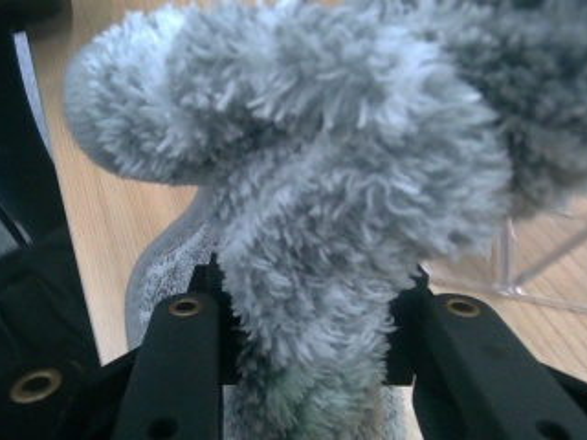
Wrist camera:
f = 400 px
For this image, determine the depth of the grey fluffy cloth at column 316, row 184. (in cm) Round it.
6 cm
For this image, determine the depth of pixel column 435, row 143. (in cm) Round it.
6 cm
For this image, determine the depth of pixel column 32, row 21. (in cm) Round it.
23 cm
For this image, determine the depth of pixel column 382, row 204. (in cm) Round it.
6 cm
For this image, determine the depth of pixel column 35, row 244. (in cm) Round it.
29 cm
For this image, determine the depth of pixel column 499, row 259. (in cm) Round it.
17 cm
